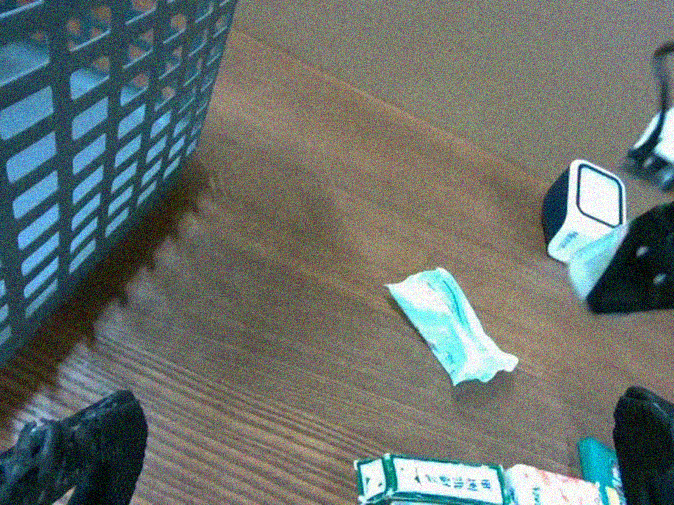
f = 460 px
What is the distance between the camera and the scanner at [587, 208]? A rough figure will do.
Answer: 54 centimeters
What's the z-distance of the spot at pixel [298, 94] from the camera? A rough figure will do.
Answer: 62 centimeters
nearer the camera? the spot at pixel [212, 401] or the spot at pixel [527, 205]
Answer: The spot at pixel [212, 401]
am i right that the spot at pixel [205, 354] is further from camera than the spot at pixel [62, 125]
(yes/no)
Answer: Yes
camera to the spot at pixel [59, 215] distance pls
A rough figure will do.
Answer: 25 centimeters
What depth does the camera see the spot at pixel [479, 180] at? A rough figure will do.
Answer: 63 centimeters
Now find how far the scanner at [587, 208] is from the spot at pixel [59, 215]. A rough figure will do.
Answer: 54 centimeters
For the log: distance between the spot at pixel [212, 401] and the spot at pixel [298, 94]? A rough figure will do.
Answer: 44 centimeters
